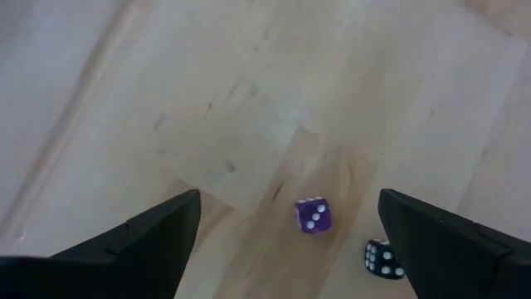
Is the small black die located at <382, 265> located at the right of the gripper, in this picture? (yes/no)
yes
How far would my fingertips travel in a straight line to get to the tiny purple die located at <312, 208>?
0.012 m
